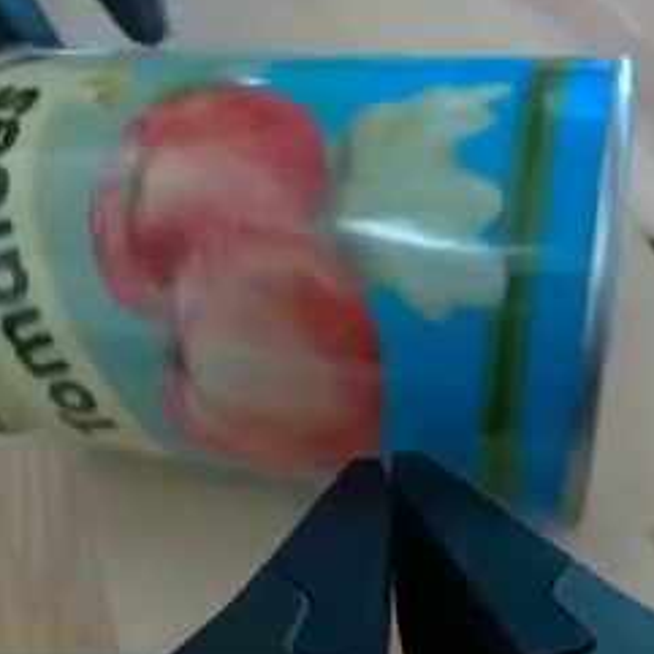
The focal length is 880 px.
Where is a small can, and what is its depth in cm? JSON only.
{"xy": [253, 259], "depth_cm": 11.2}
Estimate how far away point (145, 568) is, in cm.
15.8
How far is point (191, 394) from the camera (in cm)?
12.2
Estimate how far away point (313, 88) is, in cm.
11.8
